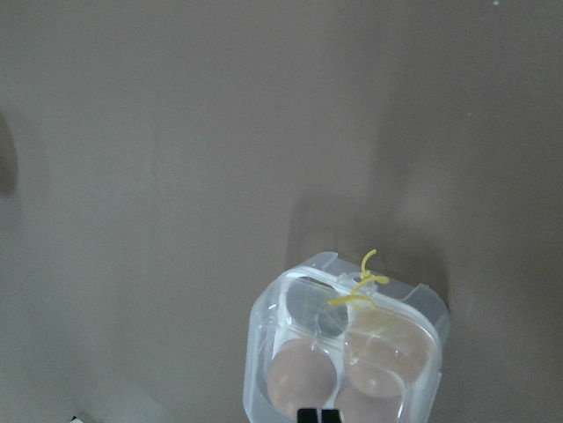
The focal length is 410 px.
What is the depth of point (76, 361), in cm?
50.9
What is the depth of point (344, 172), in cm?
24.4
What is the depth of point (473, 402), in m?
0.237
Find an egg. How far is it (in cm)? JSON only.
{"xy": [302, 374], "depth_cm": 24.1}
